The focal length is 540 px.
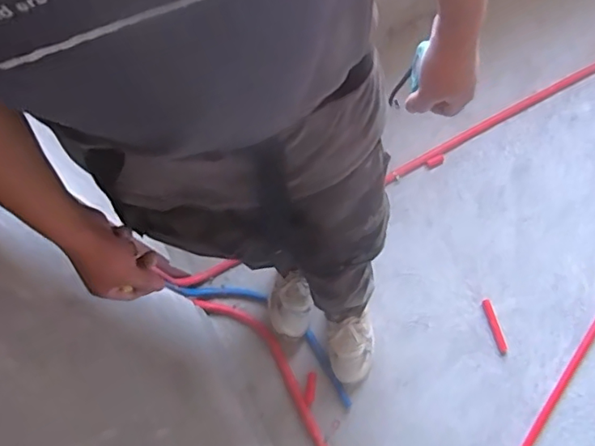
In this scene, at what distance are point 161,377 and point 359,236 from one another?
15.00 inches

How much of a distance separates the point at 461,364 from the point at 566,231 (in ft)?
1.54

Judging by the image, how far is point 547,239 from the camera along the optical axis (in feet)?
4.57

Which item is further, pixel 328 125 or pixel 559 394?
pixel 559 394

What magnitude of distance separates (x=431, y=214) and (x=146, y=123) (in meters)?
1.14

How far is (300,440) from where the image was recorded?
1.31 metres

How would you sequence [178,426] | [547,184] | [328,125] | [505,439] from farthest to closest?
[547,184] → [505,439] → [178,426] → [328,125]

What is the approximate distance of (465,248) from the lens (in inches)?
55.62

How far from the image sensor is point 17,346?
532 mm

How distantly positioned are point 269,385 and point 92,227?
0.85 m

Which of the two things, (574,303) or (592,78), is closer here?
(574,303)

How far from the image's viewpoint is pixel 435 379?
1.31 metres

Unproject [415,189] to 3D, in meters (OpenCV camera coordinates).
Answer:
(0.330, -0.090, 1.461)

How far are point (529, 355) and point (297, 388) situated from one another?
0.60m

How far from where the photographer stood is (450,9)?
54.4 cm

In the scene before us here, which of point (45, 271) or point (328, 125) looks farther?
point (45, 271)

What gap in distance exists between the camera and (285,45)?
0.38 m

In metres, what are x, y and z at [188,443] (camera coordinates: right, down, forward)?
(-0.157, 0.326, 0.798)

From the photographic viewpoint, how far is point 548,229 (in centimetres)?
140.0

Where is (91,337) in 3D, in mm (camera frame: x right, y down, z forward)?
(-246, 142, 690)

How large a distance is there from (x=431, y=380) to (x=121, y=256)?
36.72 inches

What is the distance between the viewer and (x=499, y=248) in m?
1.41

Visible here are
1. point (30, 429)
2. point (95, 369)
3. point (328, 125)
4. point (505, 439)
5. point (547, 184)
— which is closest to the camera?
point (30, 429)
